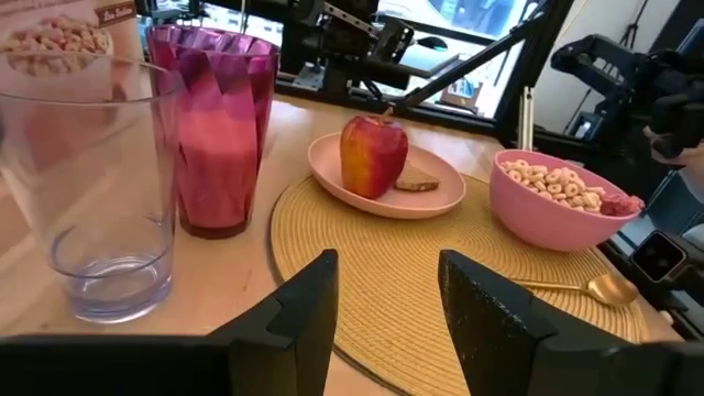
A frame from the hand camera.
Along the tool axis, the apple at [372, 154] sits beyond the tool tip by 0.267 metres.
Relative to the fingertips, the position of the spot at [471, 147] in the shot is higher.
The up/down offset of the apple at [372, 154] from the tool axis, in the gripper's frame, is 0.025 metres down.
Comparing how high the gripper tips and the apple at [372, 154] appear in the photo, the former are lower.
